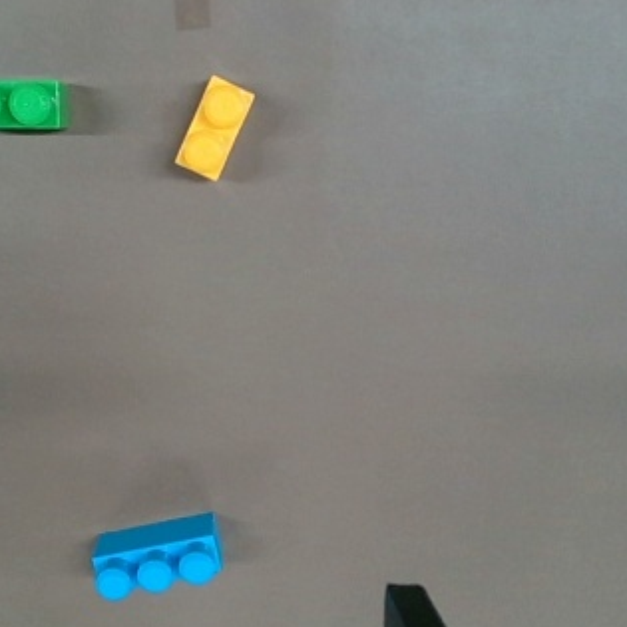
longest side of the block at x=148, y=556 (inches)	3.7
